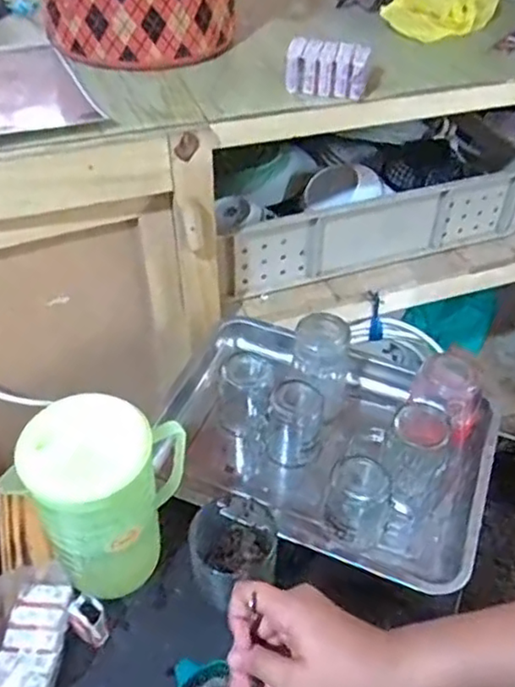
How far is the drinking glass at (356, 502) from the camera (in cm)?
68.5
